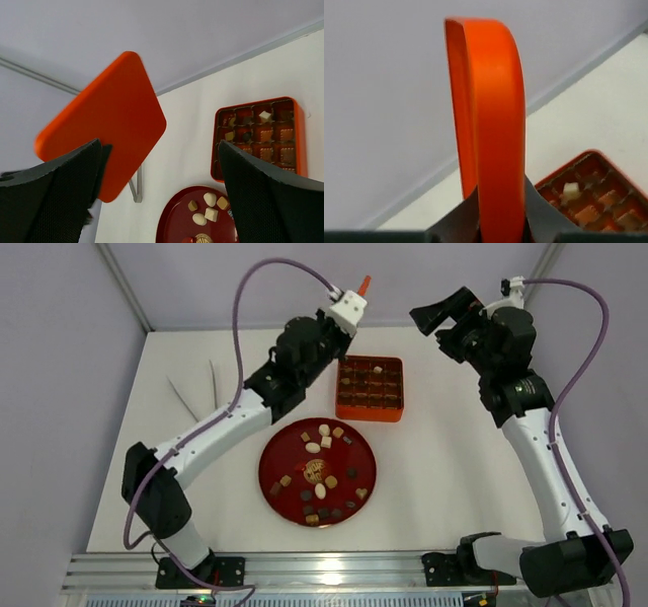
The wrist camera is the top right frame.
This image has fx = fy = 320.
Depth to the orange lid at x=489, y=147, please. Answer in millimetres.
73 millimetres

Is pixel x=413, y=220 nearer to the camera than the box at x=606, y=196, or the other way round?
the box at x=606, y=196

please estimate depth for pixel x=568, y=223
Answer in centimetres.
8.5 centimetres

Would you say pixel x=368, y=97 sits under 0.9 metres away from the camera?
yes

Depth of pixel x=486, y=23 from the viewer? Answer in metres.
0.083 metres

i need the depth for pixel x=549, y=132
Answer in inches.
23.6 inches

